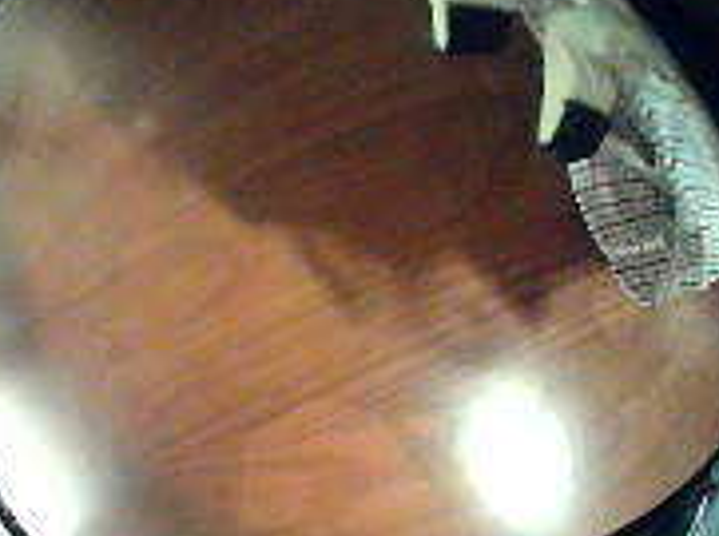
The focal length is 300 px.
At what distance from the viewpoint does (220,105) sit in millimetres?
106

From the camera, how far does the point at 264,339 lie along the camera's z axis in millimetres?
108

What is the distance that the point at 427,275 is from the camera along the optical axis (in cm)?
10.6

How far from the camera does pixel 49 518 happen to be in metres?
0.12

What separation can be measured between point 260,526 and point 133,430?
0.09 meters

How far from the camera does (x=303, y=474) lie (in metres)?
0.11

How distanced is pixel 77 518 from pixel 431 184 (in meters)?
0.36

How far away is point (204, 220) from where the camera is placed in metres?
0.11

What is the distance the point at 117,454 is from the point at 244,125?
0.633 ft

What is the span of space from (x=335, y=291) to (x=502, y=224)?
2.43 inches

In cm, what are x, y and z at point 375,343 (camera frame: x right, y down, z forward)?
(0.6, 2.6, 10.7)

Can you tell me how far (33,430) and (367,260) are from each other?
0.929 ft

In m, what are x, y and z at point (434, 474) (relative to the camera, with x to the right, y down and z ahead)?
(0.037, 0.080, 0.107)

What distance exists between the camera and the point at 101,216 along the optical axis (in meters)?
0.11

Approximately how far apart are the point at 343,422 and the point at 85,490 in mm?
222

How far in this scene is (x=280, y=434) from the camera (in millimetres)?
108

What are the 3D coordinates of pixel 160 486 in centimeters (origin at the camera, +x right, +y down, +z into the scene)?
(-10.8, 12.3, 11.1)

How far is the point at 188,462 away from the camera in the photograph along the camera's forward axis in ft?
0.36
